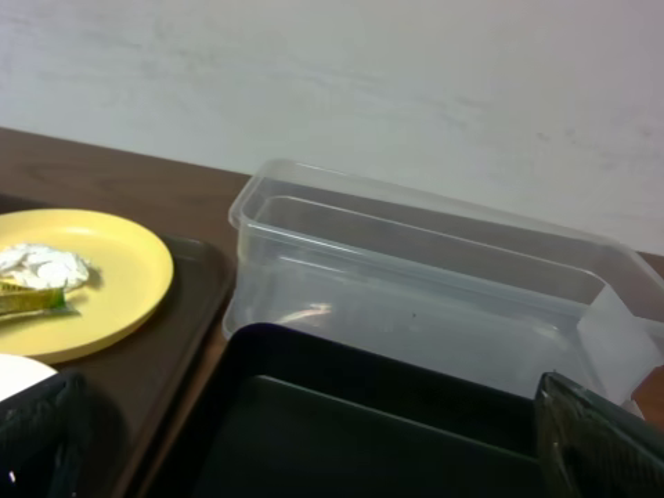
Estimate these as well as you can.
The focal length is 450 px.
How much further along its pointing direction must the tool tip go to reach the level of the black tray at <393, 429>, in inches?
5.8 inches in the pointing direction.
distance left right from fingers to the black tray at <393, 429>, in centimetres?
Should be 5.7 centimetres right.
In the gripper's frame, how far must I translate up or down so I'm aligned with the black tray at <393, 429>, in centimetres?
Move the gripper 16.2 centimetres down.
